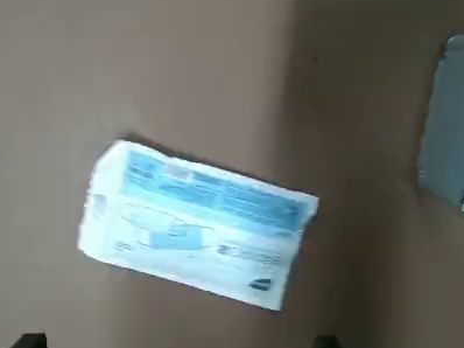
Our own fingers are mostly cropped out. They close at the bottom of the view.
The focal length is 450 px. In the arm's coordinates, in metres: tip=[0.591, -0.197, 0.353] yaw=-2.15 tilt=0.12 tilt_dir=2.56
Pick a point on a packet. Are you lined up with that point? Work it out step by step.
Packet: pixel (198, 222)
Spot straight below the gripper: (204, 164)
Error right in the picture ≈ -0.007 m
Error up in the picture ≈ -0.064 m
Picture right, in the arm's axes = (cos(yaw), sin(yaw)) = (cos(-2.15), sin(-2.15)) = (-0.547, -0.837)
Picture up, in the arm's axes = (-sin(yaw), cos(yaw)) = (0.837, -0.547)
Move = error right * picture right + error up * picture up = -0.007 * (-0.547, -0.837) + (-0.064) * (0.837, -0.547) = (-0.050, 0.041) m
New position = tip + move = (0.591, -0.197) + (-0.050, 0.041) = (0.541, -0.156) m
Distance to move = sqrt((-0.050)^2 + 0.041^2) = 0.065 m
Lined up (within 0.02 m)? 0.065 >= 0.02, so no
